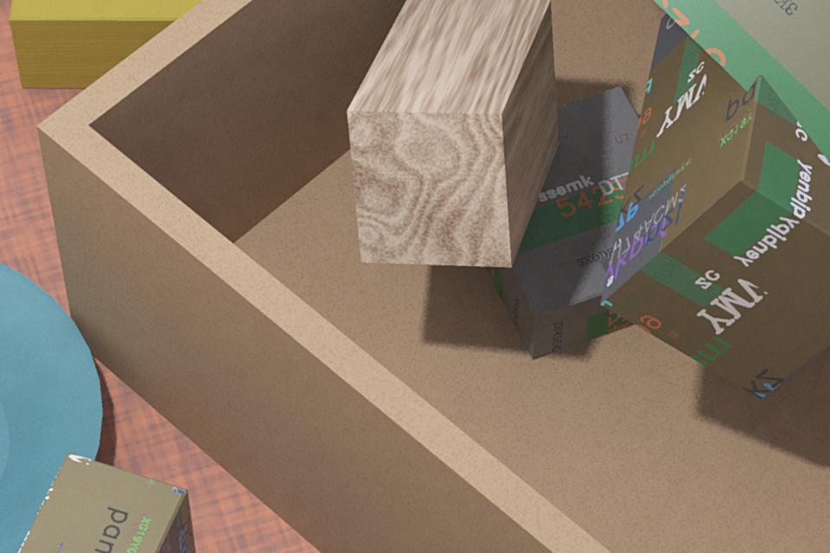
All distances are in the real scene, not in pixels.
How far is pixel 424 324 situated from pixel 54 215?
5.47 inches

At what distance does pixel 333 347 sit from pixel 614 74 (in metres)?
0.249

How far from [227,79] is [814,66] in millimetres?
194

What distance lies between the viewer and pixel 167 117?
0.923 m

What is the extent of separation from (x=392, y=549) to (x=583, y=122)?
191 mm

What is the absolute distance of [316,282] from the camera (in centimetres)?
99.8

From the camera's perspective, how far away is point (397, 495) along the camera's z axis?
861mm

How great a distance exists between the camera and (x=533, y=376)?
38.42 inches

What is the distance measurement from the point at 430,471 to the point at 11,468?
0.603 ft

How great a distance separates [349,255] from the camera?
100.5cm

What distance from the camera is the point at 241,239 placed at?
1009 millimetres

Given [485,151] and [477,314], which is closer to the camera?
[485,151]

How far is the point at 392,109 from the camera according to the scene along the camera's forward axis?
899 mm

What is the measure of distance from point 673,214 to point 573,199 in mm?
111

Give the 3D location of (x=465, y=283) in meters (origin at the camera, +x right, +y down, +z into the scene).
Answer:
(0.018, 0.003, 0.998)

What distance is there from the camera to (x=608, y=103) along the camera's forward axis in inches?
39.75

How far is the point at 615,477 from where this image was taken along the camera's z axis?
0.953 m

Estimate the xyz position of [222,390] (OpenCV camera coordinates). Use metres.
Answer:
(-0.061, 0.036, 0.914)

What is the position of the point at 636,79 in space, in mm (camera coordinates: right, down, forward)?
(81, -72, 1050)

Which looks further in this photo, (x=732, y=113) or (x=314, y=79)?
(x=314, y=79)
